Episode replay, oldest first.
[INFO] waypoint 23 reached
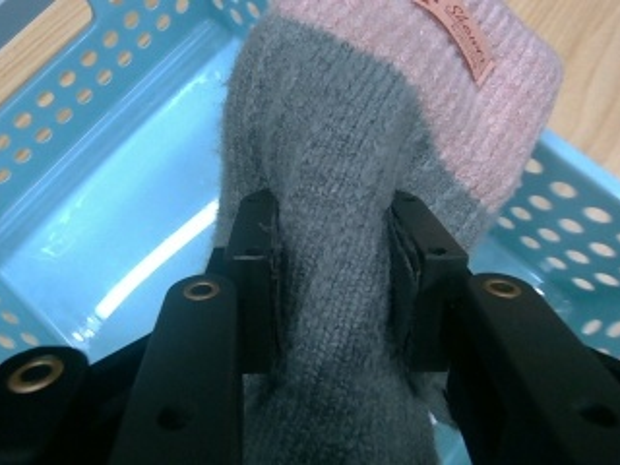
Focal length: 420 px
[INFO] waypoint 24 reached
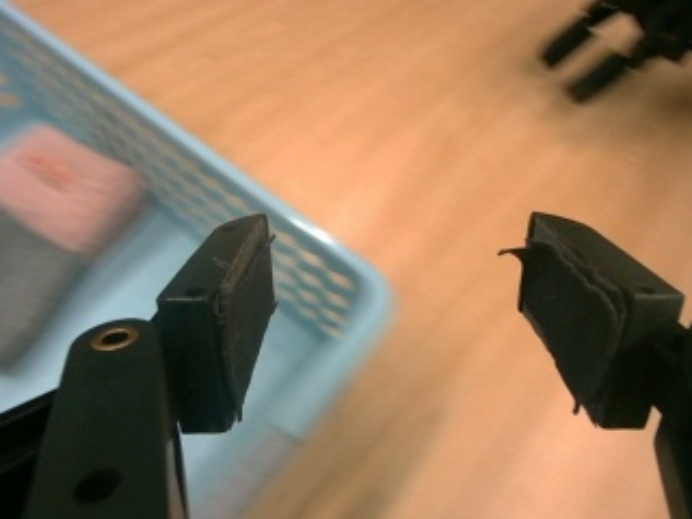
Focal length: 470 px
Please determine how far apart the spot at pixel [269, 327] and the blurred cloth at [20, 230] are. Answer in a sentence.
The real-world distance between the spot at pixel [269, 327] and the blurred cloth at [20, 230] is approximately 13.5 cm.
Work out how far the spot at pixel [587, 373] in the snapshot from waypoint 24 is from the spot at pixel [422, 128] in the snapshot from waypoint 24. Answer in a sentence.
The direct distance between the spot at pixel [587, 373] in the snapshot from waypoint 24 and the spot at pixel [422, 128] in the snapshot from waypoint 24 works out to 29.0 cm.
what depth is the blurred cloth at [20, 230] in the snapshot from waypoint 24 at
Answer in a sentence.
Looking through the camera, the blurred cloth at [20, 230] in the snapshot from waypoint 24 is about 24.4 cm away.
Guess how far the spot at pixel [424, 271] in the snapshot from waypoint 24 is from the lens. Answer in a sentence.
The spot at pixel [424, 271] in the snapshot from waypoint 24 has a depth from the camera of 27.7 cm.
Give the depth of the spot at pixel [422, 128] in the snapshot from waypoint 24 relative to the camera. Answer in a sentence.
Along the camera's viewing axis, the spot at pixel [422, 128] in the snapshot from waypoint 24 is 34.5 cm out.
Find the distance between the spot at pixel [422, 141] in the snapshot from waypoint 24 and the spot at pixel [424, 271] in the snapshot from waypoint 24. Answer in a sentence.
A string stretched from the spot at pixel [422, 141] in the snapshot from waypoint 24 to the spot at pixel [424, 271] in the snapshot from waypoint 24 would measure 11.0 cm.
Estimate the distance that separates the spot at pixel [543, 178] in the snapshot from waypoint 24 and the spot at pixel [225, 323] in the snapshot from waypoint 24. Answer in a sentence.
distance from the spot at pixel [543, 178] in the snapshot from waypoint 24 to the spot at pixel [225, 323] in the snapshot from waypoint 24 is roughly 30.4 cm
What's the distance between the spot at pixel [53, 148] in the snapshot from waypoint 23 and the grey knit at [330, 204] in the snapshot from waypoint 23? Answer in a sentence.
The vector from the spot at pixel [53, 148] in the snapshot from waypoint 23 to the grey knit at [330, 204] in the snapshot from waypoint 23 has a length of 20.3 cm.
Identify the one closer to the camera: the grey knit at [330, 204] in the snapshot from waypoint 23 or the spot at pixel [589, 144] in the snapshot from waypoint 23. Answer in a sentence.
Looking at the grey knit at [330, 204] in the snapshot from waypoint 23 and the spot at pixel [589, 144] in the snapshot from waypoint 23, the camera sits closer to the grey knit at [330, 204] in the snapshot from waypoint 23.
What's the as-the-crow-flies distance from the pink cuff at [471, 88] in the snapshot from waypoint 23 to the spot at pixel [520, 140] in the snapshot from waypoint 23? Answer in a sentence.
The spot at pixel [520, 140] in the snapshot from waypoint 23 lies at a distance from the pink cuff at [471, 88] in the snapshot from waypoint 23 of about 2.1 cm.
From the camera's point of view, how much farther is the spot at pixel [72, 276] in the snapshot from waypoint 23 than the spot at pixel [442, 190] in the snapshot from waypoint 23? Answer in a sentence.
The spot at pixel [72, 276] in the snapshot from waypoint 23 is more remote from the camera than the spot at pixel [442, 190] in the snapshot from waypoint 23 by 11.2 cm.
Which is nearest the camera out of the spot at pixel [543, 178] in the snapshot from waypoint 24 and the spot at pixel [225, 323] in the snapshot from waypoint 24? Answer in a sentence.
Between the spot at pixel [225, 323] in the snapshot from waypoint 24 and the spot at pixel [543, 178] in the snapshot from waypoint 24, the nearer to the camera turns out to be the spot at pixel [225, 323] in the snapshot from waypoint 24.
